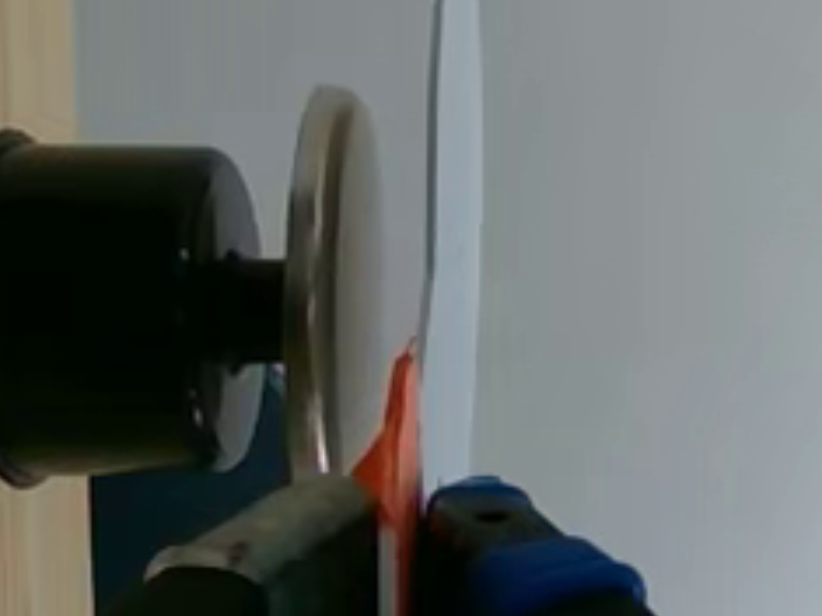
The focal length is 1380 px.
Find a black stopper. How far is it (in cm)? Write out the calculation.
Location: (113, 295)
Edge pixels: (113, 148), (113, 470)
Apparent size = 470 - 148 = 322 px
Real size ≈ 3.5 cm
Depth = focal length × real size / apparent size = 1380 × 3.5 / 322 = 15.0 cm
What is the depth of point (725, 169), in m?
1.23
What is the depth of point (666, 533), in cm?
176.5
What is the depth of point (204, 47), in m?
1.09
